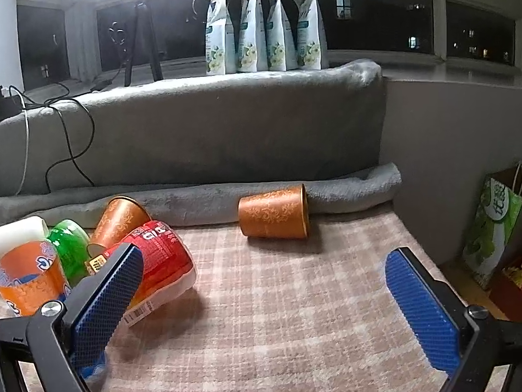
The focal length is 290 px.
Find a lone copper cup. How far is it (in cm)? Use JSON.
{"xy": [275, 216], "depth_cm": 34.7}
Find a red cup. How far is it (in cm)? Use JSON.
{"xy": [161, 269], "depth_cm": 24.8}
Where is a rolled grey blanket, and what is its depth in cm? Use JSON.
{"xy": [183, 202], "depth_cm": 40.6}
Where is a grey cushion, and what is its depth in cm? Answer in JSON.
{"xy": [175, 130], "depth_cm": 41.5}
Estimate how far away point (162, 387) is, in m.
0.185
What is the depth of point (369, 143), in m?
0.444
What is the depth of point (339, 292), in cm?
28.1
